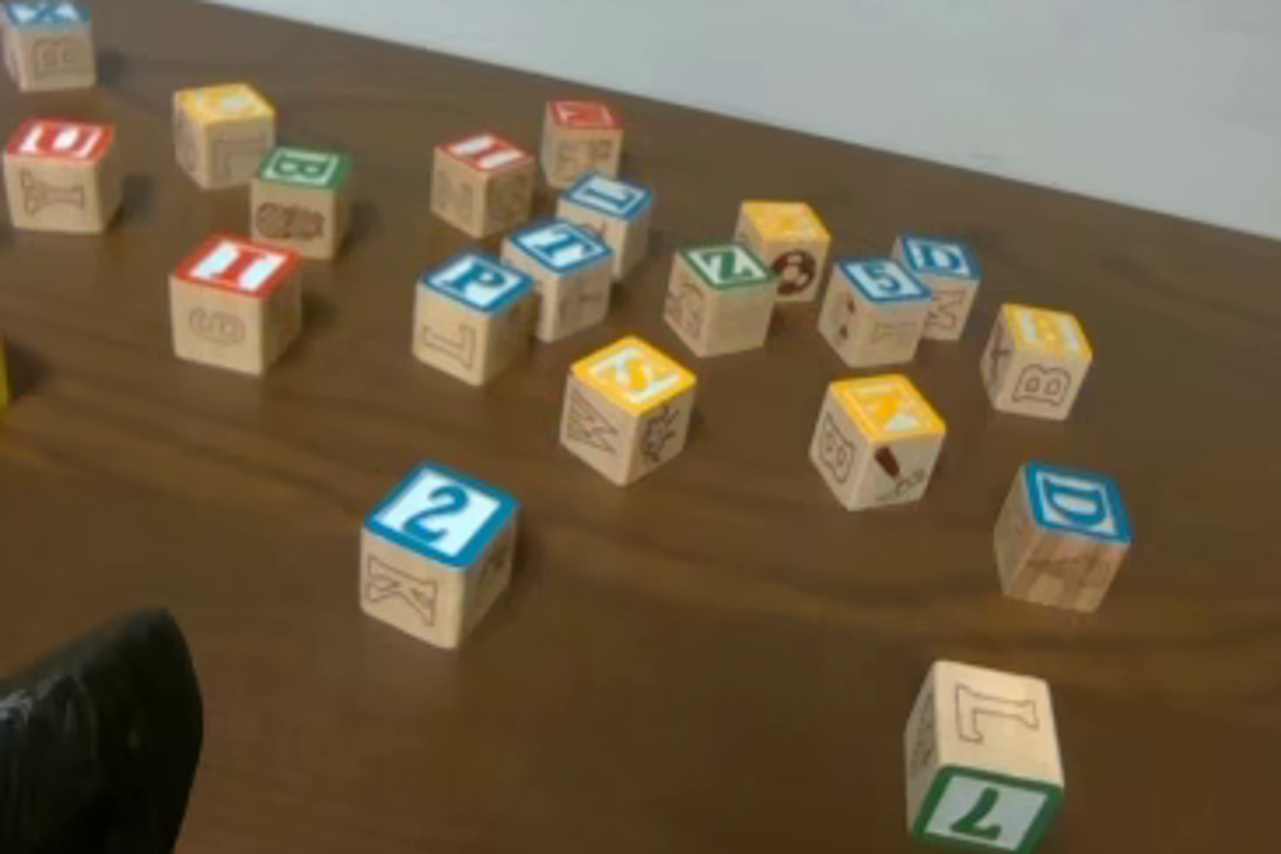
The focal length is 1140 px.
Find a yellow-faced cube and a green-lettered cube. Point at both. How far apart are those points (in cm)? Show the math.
Yellow-faced cube: at (876, 449), depth ≈ 35.8 cm
Green-lettered cube: at (985, 775), depth ≈ 26.1 cm
Offset in the image plane ≈ 6.4 cm
Depth offset = 35.8 - 26.1 = 9.7 cm
Straight-line distance = √(offset in the image plane² + depth offset²) = √(6.4² + 9.7²) = 11.6 cm
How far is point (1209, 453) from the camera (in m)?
0.443
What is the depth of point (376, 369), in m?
0.381
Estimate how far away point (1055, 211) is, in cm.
60.0
